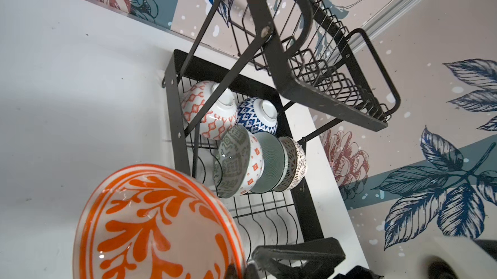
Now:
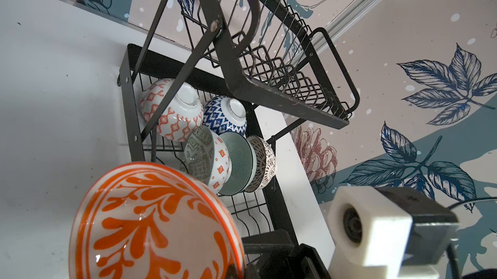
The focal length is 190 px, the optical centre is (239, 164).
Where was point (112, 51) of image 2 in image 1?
[157, 56]
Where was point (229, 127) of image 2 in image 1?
[260, 127]
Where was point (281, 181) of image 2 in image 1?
[310, 183]
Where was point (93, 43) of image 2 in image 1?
[142, 49]
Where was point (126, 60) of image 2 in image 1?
[172, 65]
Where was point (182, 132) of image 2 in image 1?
[218, 131]
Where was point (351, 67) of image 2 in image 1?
[389, 68]
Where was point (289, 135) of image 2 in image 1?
[318, 138]
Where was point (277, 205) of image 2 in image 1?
[305, 207]
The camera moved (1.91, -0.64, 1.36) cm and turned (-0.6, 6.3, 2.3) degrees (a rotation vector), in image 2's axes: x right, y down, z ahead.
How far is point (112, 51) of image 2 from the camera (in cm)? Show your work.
In image 1: (157, 56)
Lens distortion: small, but non-square pixels can throw off triangulation
Depth by eye ≈ 35.6 cm
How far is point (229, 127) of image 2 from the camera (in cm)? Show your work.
In image 1: (260, 127)
Lens distortion: small
Without the rotation = (260, 127) rotated by (0.6, -6.3, -2.3) degrees = (238, 125)
Disparity in x = 238 - 229 = 9 px, too small to triangulate
Depth by eye ≈ 39.8 cm
